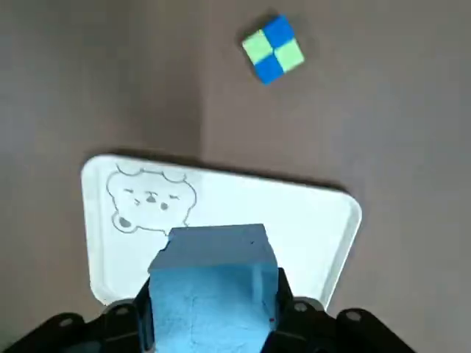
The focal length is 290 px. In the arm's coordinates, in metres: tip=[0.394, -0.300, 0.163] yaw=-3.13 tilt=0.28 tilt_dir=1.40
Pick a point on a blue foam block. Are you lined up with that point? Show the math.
Blue foam block: pixel (213, 283)
Where the gripper would land: (220, 277)
Error right in the image ≈ 0.001 m
Error up in the image ≈ 0.023 m, ignoring height (the point only appears below the landing spot because of the viewpoint)
Image right, in the arm's axes = (cos(yaw), sin(yaw)) = (cos(-3.13), sin(-3.13)) = (-1.000, -0.012)
Image up, in the arm's axes = (-sin(yaw), cos(yaw)) = (0.012, -1.000)
Move = error right × image right + error up × image up = 0.001 × (-1.000, -0.012) + 0.023 × (0.012, -1.000) = (-0.001, -0.023) m
Target = tip + move = (0.394, -0.300) + (-0.001, -0.023) = (0.393, -0.323) m
Length of the move = √((-0.001)² + (-0.023)²) = 0.023 m
Lined up (within 0.02 m)? 0.023 ≥ 0.02, so no
